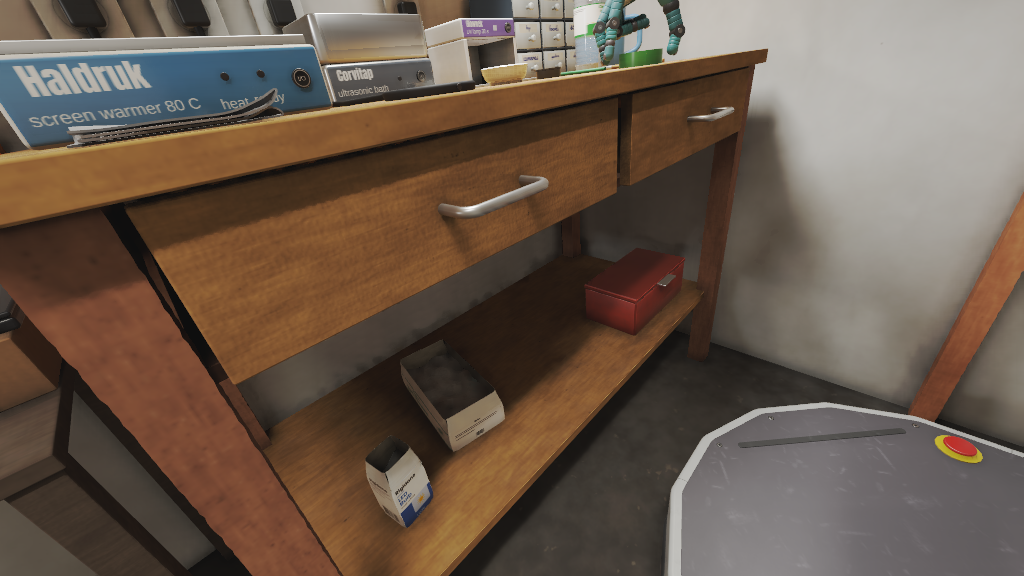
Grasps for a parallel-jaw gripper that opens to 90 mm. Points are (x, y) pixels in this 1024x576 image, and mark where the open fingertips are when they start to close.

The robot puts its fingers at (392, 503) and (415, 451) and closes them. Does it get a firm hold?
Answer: Yes

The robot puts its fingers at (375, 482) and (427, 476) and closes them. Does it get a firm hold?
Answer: No

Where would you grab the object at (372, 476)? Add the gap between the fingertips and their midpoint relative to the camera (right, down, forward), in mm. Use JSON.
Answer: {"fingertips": [[366, 488], [426, 461]], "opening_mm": 86, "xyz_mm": [-165, 268, 545]}

